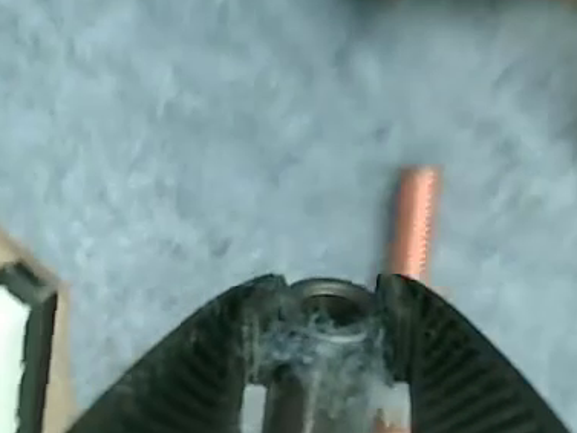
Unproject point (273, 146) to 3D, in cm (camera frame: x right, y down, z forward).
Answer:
(-0.4, -1.6, 16.0)

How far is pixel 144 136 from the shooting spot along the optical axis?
165 mm

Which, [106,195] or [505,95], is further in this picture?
[106,195]

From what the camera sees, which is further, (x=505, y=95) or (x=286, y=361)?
(x=505, y=95)

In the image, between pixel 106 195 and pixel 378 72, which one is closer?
pixel 378 72

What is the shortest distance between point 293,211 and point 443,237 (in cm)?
3.6

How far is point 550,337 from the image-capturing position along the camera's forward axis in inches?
6.33

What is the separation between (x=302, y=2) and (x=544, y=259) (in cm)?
8.0

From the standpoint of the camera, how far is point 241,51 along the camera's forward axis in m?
0.155

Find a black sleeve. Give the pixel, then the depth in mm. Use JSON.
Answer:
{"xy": [309, 401], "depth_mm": 111}

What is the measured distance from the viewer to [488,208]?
15.5 centimetres

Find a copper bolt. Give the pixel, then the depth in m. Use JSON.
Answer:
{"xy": [410, 224], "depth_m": 0.153}

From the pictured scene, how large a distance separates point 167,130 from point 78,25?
0.030 m

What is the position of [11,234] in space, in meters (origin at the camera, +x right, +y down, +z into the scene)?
(-0.067, 0.004, 0.179)

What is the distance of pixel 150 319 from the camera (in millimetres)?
179

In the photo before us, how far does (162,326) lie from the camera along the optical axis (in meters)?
0.179

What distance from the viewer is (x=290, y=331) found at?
11.0cm

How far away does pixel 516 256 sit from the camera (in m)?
0.157

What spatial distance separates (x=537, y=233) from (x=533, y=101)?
31 millimetres
